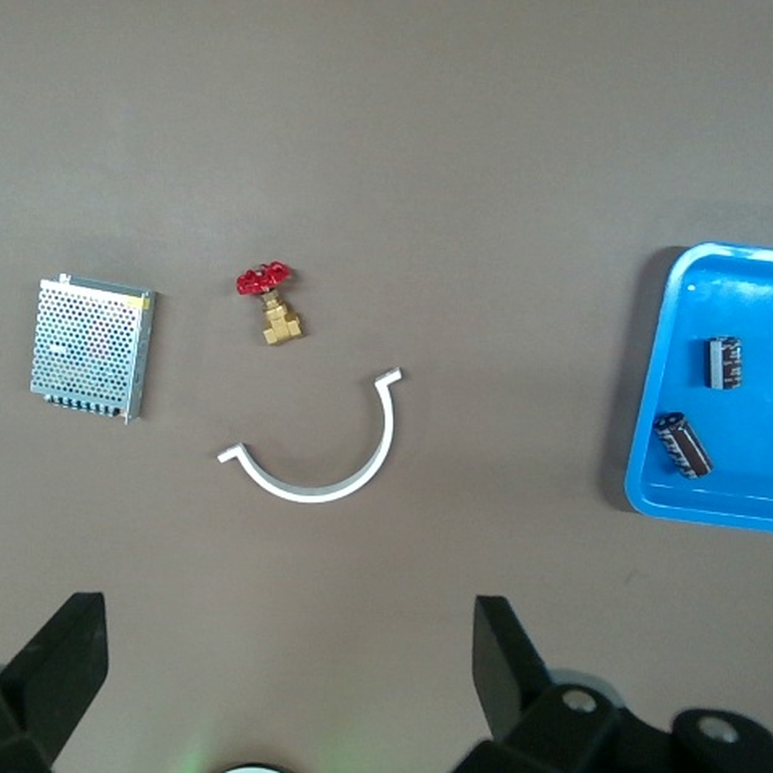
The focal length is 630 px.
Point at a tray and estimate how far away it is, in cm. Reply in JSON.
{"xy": [762, 430], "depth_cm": 61.6}
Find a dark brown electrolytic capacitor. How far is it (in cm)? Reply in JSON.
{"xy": [672, 427], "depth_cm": 59.2}
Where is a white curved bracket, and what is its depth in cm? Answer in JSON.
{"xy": [311, 495], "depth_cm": 62.7}
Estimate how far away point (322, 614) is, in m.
0.67
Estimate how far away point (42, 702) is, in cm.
11.8
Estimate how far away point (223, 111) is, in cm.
58.7
